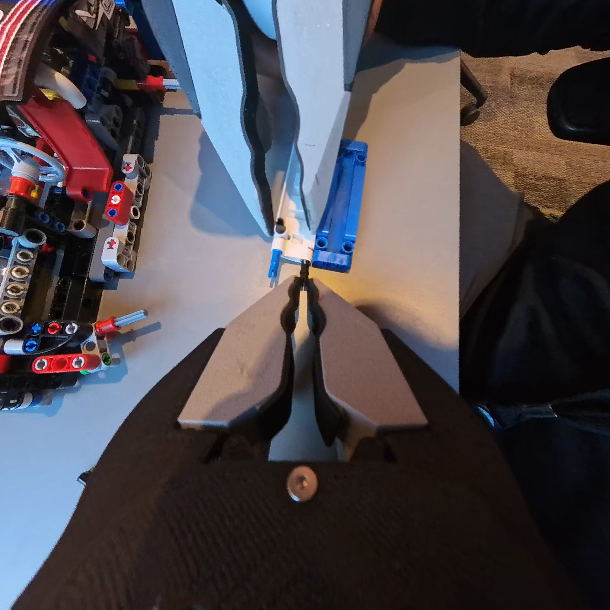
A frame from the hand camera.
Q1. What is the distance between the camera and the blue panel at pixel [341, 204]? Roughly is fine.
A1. 0.16 m

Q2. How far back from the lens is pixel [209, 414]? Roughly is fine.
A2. 0.07 m

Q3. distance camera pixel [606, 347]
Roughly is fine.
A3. 0.13 m

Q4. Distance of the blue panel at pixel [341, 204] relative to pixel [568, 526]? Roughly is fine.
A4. 0.21 m

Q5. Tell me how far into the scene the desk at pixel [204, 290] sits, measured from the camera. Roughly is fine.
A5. 0.15 m

